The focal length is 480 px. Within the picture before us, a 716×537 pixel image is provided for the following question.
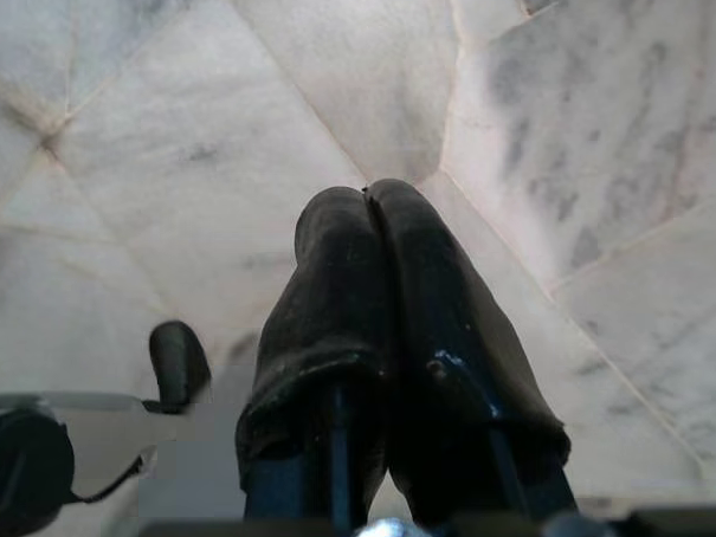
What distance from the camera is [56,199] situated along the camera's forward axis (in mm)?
644

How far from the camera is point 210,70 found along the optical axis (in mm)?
624

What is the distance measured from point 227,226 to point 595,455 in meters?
0.587

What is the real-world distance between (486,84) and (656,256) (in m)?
0.316

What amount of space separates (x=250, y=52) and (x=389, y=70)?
0.182 m

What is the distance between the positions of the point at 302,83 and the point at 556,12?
0.337 m

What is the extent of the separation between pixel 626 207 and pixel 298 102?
1.471 ft

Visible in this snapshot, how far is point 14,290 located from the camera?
65.7cm

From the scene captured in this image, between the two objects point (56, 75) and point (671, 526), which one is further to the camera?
point (56, 75)

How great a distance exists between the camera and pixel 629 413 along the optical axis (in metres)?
0.647

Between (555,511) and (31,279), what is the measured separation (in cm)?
75.0

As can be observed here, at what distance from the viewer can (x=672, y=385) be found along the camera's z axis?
2.104ft

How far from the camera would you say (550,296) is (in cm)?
63.5

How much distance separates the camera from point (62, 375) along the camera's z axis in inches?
26.02

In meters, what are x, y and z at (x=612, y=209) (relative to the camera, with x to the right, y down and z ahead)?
(0.332, -0.077, 0.623)

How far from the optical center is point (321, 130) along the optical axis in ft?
2.039

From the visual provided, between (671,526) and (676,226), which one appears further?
(676,226)

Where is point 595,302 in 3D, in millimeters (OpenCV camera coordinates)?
(315, 45, 634)

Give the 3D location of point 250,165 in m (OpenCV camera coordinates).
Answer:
(-0.142, -0.135, 0.629)

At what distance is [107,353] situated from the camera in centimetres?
65.5
